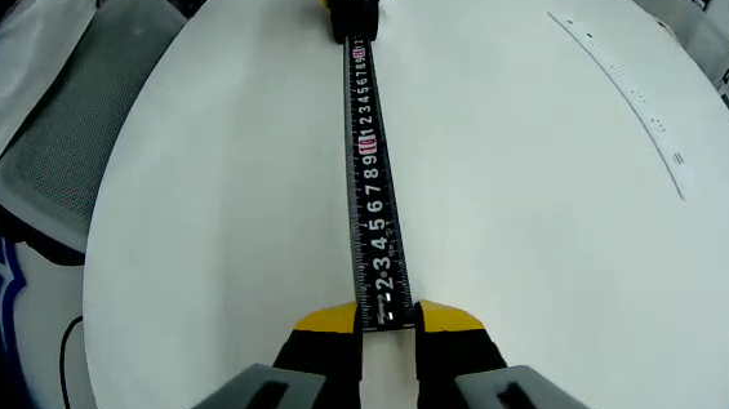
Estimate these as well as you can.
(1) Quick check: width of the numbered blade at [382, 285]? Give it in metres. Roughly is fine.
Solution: 0.02m
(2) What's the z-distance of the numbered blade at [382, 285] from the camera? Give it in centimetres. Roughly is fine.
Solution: 12cm
